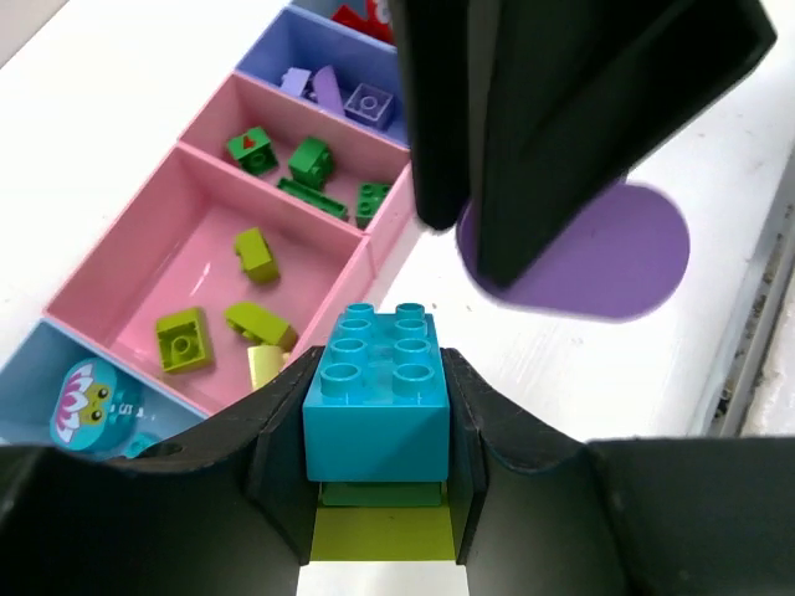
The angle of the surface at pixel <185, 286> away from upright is 89 degrees.
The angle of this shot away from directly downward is 19 degrees.
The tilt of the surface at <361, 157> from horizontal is 87 degrees.
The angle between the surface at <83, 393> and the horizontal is 1 degree.
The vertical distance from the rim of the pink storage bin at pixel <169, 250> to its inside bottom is 6.9 centimeters.
